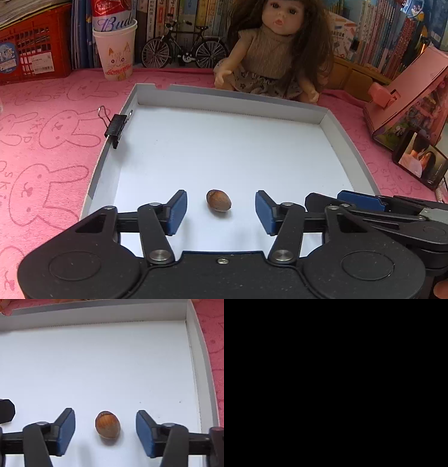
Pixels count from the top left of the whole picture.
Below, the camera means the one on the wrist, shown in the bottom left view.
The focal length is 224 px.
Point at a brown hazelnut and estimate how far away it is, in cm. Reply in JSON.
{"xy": [107, 424], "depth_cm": 17.0}
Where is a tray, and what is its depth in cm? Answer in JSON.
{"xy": [87, 363], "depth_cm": 24.6}
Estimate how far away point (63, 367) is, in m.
0.248
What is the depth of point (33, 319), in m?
0.313
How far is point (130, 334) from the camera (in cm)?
26.8
